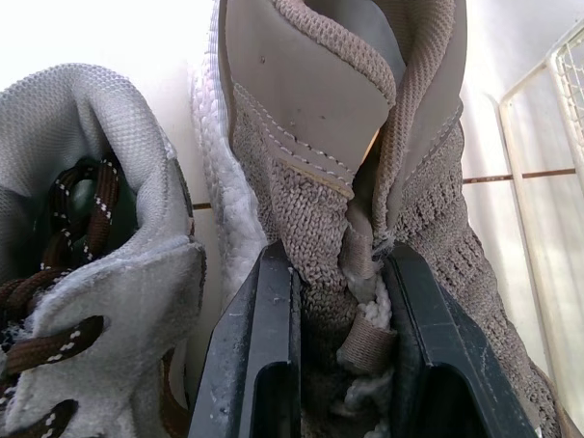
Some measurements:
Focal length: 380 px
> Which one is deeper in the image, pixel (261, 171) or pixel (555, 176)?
Pixel (555, 176)
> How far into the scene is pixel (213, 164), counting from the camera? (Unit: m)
0.115 meters
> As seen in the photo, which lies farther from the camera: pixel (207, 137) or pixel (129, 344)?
Pixel (207, 137)
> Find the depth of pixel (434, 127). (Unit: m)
0.080 meters
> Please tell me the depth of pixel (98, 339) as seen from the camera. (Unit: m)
0.086 meters
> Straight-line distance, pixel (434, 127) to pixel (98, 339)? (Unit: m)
0.088 meters
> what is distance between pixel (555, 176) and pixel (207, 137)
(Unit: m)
0.226 meters
